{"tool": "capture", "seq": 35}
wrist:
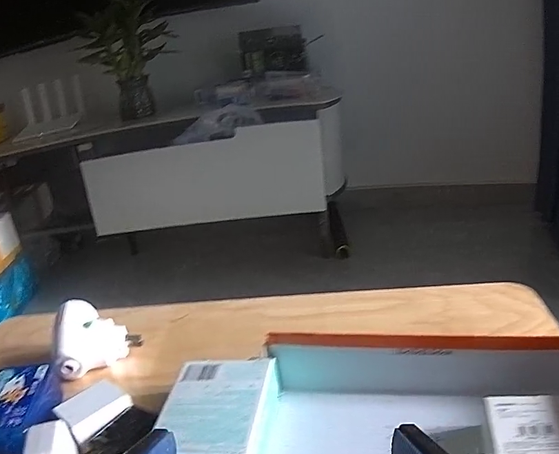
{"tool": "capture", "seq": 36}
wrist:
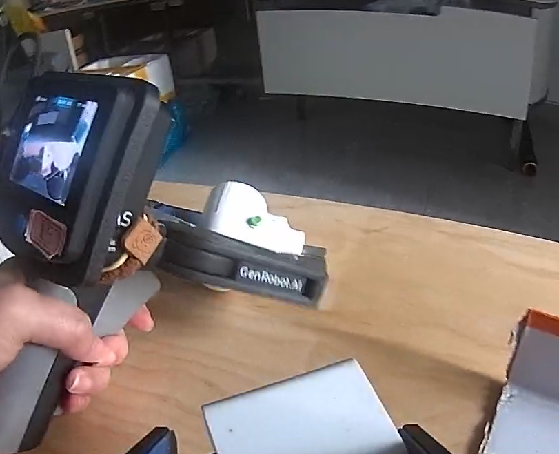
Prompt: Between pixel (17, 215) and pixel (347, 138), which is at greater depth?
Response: pixel (347, 138)

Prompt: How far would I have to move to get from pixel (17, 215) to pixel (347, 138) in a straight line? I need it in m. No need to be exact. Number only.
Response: 1.1

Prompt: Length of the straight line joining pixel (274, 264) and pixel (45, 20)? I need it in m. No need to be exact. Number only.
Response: 1.3

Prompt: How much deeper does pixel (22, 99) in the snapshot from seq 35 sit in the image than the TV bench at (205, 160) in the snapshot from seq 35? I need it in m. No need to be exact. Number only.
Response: 0.3

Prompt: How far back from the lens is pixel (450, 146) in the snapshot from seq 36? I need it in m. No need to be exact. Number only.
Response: 1.2

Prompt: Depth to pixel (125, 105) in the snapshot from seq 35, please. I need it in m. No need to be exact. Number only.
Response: 1.3

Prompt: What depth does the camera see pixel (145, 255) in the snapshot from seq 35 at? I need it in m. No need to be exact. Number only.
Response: 1.5

